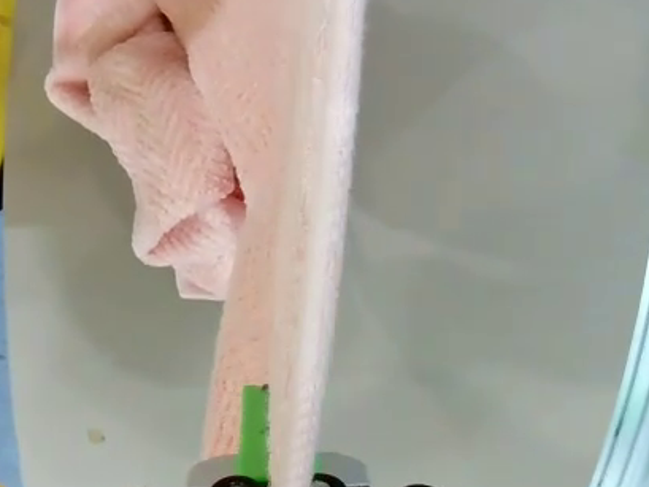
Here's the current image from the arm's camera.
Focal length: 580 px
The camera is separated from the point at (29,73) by 0.479 m.
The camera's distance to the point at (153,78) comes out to 0.375 m.
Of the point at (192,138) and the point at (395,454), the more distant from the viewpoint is the point at (395,454).
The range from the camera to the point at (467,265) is 0.470 m.
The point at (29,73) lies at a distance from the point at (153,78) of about 0.196 m.
